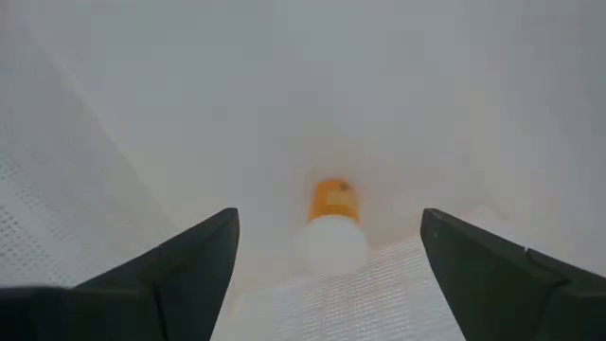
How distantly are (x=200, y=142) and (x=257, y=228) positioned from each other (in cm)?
9.1

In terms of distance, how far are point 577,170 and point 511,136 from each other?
5.7 centimetres

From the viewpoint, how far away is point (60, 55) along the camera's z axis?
8.93 inches

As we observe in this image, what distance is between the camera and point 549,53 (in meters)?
0.20

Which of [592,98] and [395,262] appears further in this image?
[395,262]

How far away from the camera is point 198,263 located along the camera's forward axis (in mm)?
74

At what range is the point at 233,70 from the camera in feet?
0.73

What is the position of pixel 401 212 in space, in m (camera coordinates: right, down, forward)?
(0.084, 0.035, 0.256)

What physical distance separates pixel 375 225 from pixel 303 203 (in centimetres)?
6.5

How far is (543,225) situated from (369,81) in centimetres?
18.4

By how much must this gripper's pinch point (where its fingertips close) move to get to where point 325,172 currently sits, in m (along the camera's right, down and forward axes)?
(0.008, -0.016, 0.139)

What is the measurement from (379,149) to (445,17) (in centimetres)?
9.6

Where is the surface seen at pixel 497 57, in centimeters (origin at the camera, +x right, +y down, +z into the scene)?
(12.9, -7.4, 20.1)

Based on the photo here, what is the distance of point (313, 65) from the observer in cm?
21.3

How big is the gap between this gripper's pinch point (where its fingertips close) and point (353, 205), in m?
0.14

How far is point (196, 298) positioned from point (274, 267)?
0.23 meters

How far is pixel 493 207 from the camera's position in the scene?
0.24 meters

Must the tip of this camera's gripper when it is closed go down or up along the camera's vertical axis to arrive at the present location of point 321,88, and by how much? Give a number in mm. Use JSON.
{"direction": "up", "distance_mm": 77}

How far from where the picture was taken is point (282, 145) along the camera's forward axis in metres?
0.24

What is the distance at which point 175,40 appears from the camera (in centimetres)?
21.6

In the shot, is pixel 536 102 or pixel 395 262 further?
pixel 395 262

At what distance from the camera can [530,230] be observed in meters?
0.25

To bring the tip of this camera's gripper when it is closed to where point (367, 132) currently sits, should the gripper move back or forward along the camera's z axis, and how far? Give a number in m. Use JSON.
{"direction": "forward", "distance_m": 0.121}

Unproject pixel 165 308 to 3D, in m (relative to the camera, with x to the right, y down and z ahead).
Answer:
(-0.027, 0.027, 0.060)
